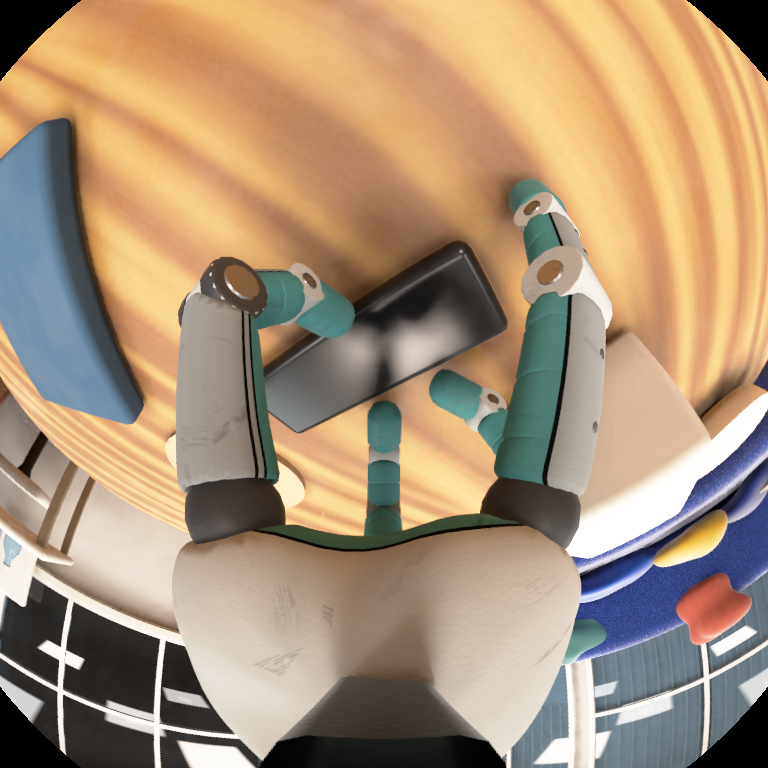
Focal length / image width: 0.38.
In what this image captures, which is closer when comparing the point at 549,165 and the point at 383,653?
the point at 383,653

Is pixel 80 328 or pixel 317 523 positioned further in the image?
pixel 317 523

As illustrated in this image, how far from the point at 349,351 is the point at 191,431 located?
3.76 inches

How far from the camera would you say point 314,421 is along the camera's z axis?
0.167m

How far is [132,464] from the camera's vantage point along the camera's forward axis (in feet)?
0.838

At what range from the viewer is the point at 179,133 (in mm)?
68

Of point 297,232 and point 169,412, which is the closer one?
point 297,232

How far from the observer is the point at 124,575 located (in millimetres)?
1140

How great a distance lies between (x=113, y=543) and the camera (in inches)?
47.55

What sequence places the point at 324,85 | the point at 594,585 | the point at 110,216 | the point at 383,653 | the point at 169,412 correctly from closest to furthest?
the point at 383,653 < the point at 324,85 < the point at 110,216 < the point at 169,412 < the point at 594,585

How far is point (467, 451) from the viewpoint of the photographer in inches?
8.36

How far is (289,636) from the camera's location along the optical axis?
27mm

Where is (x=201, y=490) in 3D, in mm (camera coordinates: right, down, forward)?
(-29, 17, 39)

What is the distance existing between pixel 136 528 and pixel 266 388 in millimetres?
2373

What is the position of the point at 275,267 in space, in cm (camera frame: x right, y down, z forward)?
(-4.7, -5.1, 11.6)

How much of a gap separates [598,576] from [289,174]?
1806 millimetres

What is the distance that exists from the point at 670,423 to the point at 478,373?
0.108 m

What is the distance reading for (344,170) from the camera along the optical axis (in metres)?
0.089

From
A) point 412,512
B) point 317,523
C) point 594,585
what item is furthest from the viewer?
point 594,585

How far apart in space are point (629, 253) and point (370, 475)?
0.596ft

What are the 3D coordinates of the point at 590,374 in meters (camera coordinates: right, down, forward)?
(0.037, -0.002, 0.044)

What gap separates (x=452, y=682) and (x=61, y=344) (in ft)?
0.774

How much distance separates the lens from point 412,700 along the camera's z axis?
0.014 m
